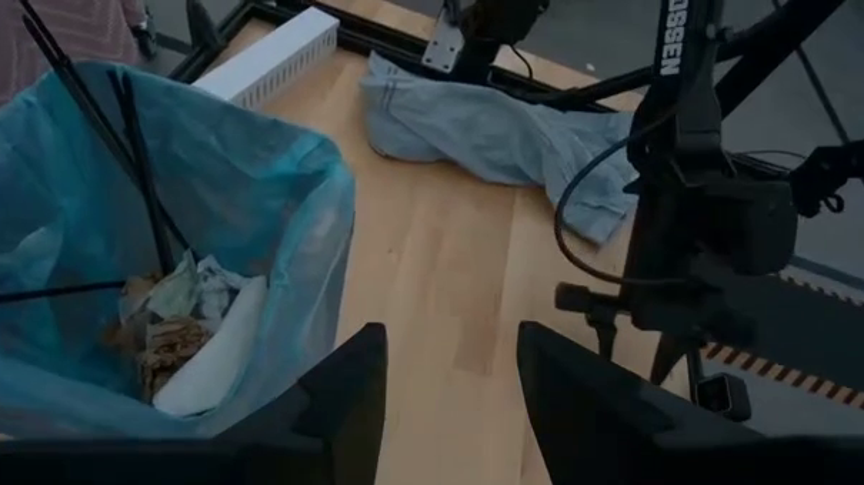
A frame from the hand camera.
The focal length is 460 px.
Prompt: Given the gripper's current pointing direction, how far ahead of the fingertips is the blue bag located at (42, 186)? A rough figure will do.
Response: 17 centimetres

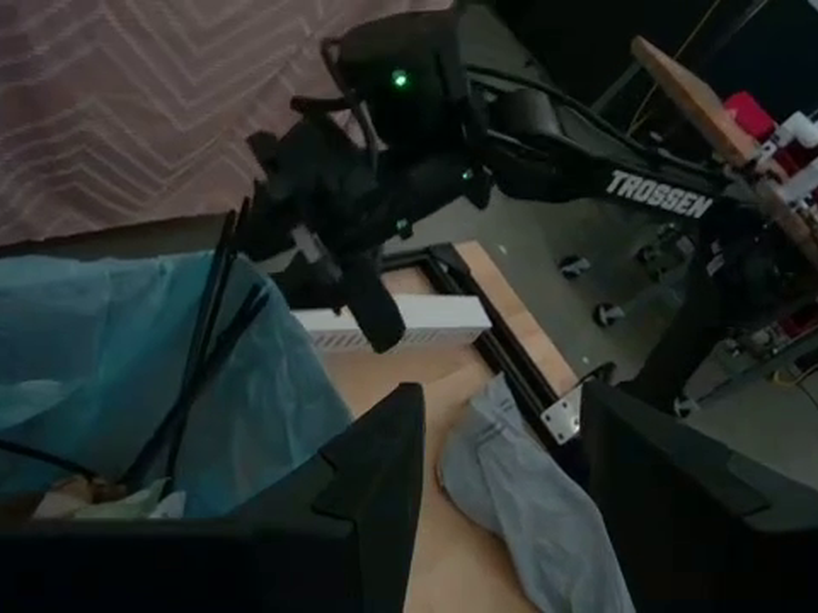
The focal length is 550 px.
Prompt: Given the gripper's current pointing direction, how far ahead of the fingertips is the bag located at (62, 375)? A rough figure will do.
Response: 15 centimetres

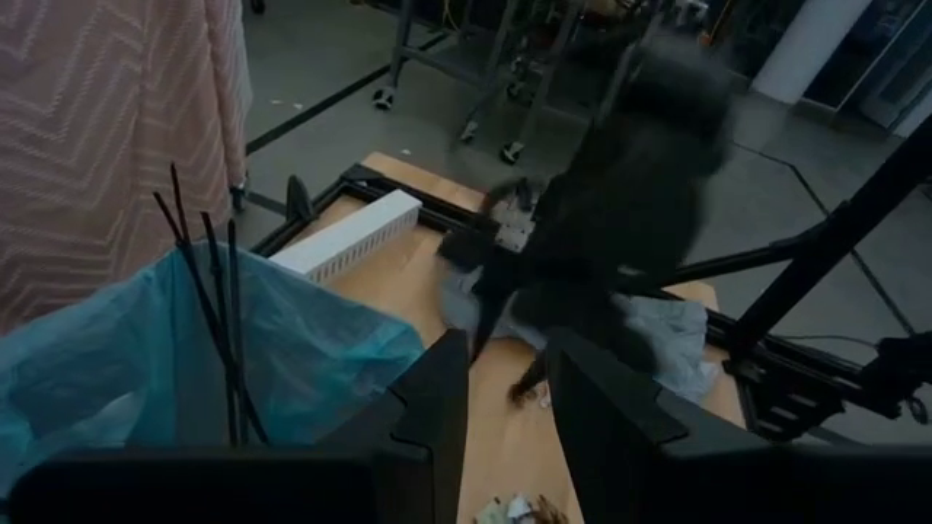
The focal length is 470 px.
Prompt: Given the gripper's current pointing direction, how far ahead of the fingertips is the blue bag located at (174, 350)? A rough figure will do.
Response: 19 centimetres

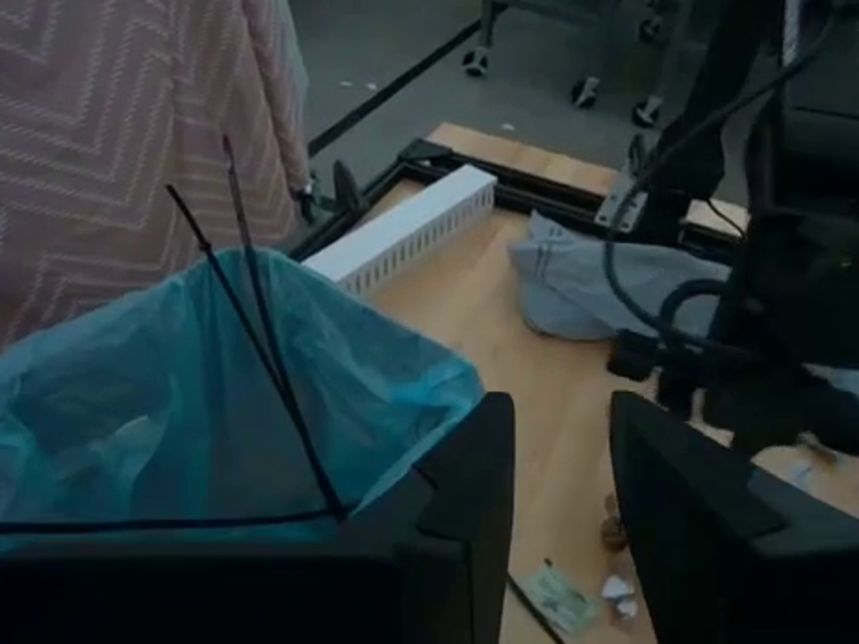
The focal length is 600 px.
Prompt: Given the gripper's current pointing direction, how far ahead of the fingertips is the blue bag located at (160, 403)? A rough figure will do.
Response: 20 centimetres

